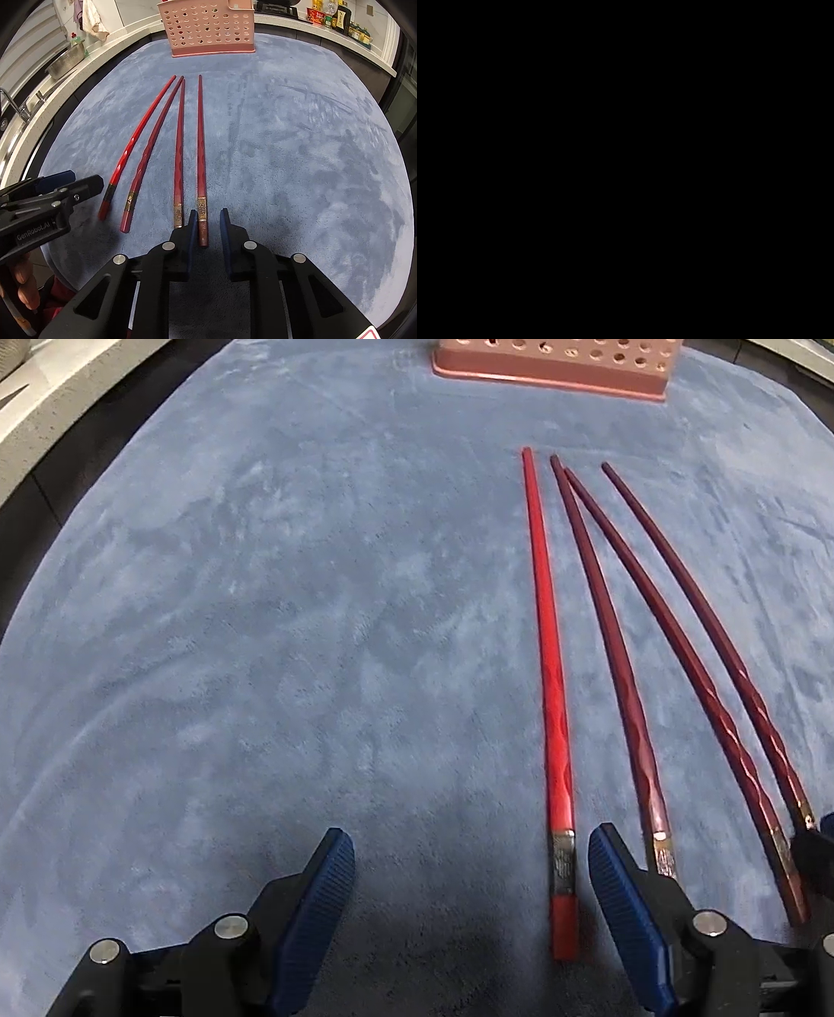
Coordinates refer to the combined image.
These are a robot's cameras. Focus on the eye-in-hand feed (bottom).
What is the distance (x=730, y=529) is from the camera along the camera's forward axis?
20.9cm

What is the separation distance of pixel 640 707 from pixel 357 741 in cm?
10.0

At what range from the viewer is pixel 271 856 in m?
0.133

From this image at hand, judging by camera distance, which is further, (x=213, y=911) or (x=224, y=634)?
(x=224, y=634)

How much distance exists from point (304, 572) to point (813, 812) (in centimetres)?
23.3

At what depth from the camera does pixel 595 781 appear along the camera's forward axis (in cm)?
14.3

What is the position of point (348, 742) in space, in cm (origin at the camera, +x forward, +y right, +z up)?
(15.2, -2.3, -2.1)

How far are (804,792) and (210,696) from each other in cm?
23.3

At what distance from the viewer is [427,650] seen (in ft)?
0.554

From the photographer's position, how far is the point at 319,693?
16.1 centimetres

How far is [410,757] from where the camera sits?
14.9 centimetres

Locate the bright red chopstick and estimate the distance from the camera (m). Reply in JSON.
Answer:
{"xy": [554, 741], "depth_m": 0.148}

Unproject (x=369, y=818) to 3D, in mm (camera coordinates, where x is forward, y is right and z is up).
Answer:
(139, -15, -43)

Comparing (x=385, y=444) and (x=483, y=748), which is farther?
(x=385, y=444)

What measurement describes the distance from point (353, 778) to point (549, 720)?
67mm

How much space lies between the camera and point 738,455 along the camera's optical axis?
25.5 centimetres

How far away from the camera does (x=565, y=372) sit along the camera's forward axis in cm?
27.6

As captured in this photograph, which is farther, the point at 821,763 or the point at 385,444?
the point at 385,444
